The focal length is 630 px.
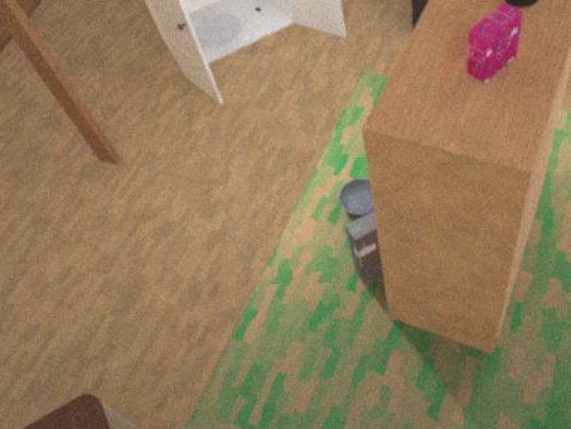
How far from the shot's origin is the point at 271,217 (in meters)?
2.391

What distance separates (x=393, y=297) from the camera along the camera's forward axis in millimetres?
1209

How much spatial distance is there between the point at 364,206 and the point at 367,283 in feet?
0.639

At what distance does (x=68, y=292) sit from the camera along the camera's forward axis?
239.3 cm

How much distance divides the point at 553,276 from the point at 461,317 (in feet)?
0.911

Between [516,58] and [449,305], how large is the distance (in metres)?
0.491

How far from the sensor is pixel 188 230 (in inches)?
95.87

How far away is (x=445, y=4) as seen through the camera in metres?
0.896

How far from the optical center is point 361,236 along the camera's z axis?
119.8 cm

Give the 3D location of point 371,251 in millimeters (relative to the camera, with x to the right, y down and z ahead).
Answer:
(174, 74, 1258)

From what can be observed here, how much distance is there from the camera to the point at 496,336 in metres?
1.157

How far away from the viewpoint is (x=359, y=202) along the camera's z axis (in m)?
1.464

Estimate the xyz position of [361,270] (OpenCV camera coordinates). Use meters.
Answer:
(0.159, 0.115, 1.303)

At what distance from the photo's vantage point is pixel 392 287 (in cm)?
117.2

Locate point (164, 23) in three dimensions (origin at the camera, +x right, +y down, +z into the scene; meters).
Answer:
(-0.499, -0.794, 2.597)

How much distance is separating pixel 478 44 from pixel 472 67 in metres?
0.046

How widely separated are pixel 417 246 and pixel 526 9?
15.71 inches
